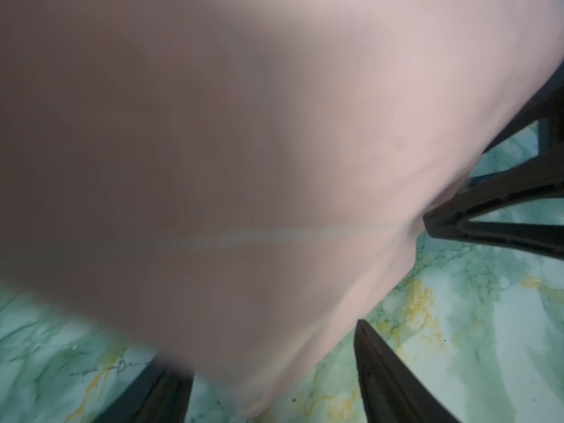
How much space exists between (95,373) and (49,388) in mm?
19

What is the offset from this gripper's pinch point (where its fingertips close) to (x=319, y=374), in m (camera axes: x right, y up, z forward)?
(0.024, -0.039, 0.041)

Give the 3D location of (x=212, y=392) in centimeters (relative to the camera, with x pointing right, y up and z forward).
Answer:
(-3.6, -8.7, 12.7)

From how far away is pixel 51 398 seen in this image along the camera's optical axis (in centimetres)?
11.6

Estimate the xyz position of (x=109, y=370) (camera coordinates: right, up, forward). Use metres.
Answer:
(-0.089, -0.076, 0.125)

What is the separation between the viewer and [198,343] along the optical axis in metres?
0.107

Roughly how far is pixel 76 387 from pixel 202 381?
6.0 cm

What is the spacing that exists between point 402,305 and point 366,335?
9.6 cm

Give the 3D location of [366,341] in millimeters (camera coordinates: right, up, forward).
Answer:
(29, -42, 86)

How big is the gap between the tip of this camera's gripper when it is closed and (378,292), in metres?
0.090

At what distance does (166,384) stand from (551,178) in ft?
0.454

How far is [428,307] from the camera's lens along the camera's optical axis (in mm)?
169

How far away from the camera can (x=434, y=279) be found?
180 millimetres

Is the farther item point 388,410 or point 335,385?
point 335,385

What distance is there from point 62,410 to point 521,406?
0.786 feet

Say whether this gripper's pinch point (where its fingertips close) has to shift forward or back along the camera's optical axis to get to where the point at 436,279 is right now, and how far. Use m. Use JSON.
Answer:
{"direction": "forward", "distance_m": 0.083}

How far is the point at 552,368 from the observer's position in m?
0.158

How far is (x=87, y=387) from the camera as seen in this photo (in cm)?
12.0

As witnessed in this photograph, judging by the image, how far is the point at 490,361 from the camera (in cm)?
15.5

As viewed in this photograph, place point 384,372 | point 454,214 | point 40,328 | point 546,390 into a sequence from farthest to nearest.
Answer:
point 546,390
point 40,328
point 454,214
point 384,372

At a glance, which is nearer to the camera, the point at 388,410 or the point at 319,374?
the point at 388,410

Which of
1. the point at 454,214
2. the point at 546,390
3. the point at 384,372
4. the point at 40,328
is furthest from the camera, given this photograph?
the point at 546,390

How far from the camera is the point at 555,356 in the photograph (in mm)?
163

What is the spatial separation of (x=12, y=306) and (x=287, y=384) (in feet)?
0.521

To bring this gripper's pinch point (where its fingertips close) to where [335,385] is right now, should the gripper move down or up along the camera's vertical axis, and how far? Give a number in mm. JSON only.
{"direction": "down", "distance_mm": 43}

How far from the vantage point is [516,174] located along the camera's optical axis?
0.091 m

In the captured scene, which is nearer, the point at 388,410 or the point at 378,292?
the point at 388,410
